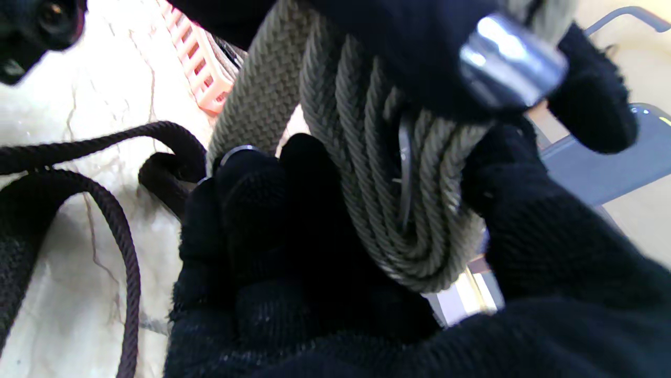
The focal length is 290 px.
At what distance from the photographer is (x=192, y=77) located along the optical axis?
33.8 cm

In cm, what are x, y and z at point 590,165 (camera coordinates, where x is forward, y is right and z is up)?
(31.4, 28.3, 2.6)

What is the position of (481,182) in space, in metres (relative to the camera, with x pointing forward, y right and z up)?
(0.073, 0.037, 0.002)

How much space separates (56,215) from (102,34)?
20.0cm

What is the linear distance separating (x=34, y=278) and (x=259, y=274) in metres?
0.165

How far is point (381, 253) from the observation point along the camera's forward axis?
0.312 ft

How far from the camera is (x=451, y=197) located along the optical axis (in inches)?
3.18

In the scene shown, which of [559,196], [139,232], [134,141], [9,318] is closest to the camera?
[559,196]

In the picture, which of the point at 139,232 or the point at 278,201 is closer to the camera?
the point at 278,201

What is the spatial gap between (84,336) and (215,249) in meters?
0.141

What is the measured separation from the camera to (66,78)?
0.225 meters

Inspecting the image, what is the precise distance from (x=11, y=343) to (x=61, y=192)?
0.081 metres

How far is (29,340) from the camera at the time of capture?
0.466 ft

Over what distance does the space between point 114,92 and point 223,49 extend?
15.0cm

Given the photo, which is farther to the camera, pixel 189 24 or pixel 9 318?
pixel 189 24

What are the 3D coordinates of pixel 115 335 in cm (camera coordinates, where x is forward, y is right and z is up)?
(17.1, -13.3, -8.8)

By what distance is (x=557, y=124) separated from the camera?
0.351 metres

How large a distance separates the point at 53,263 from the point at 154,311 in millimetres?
65

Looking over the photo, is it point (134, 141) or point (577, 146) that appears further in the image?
point (577, 146)

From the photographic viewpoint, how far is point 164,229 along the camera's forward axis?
0.229m

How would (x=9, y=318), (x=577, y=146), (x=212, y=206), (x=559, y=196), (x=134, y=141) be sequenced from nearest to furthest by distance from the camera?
(x=559, y=196)
(x=212, y=206)
(x=9, y=318)
(x=134, y=141)
(x=577, y=146)

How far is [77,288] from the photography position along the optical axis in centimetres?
16.8

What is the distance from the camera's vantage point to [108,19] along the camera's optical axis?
11.36 inches
